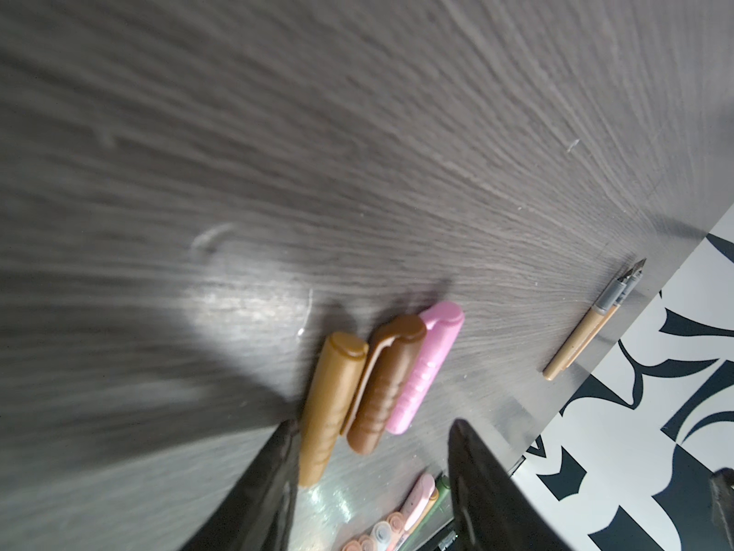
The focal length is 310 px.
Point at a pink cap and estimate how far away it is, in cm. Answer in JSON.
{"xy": [425, 364], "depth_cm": 11.3}
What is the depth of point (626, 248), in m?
0.24
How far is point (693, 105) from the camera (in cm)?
16.3
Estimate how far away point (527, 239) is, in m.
0.13
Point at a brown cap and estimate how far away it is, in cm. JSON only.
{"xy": [384, 382], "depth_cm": 10.4}
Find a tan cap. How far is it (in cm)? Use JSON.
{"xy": [332, 406], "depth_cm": 9.0}
